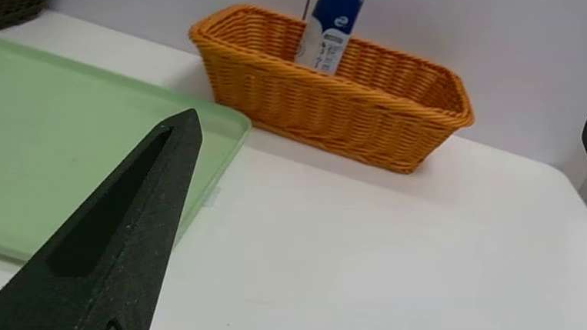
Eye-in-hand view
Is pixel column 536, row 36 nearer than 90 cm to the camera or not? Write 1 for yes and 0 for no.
1

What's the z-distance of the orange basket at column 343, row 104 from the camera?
approx. 48.4 cm

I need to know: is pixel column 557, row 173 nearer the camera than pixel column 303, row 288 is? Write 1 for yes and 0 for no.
0

